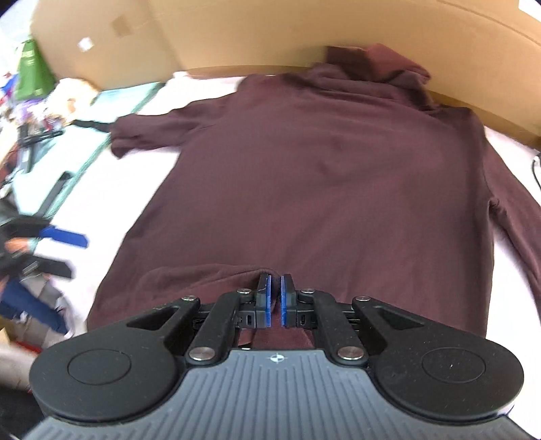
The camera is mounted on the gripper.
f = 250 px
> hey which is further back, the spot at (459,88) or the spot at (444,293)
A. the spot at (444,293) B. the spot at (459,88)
B.
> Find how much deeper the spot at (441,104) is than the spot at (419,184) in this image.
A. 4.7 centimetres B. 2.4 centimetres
A.
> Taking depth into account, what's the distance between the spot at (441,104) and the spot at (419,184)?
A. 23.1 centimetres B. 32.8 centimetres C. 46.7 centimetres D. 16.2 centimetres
D.
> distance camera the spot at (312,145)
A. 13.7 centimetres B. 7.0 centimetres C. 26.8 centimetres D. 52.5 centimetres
C.
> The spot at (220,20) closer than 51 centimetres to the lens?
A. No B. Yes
B.
